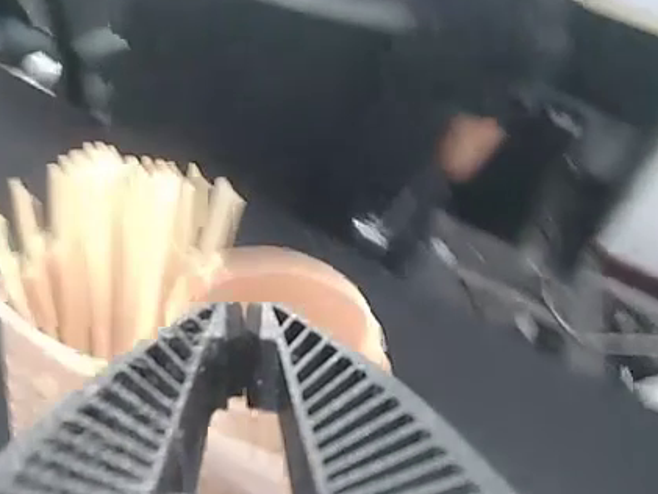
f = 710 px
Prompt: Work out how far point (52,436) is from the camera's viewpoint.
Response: About 0.090 m

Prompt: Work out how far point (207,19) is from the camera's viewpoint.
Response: About 0.513 m

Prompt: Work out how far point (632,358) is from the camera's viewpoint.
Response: About 1.557 m

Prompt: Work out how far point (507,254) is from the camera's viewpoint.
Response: About 1.733 m

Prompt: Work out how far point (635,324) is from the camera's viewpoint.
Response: About 1.691 m

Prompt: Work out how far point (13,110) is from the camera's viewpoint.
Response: About 0.562 m

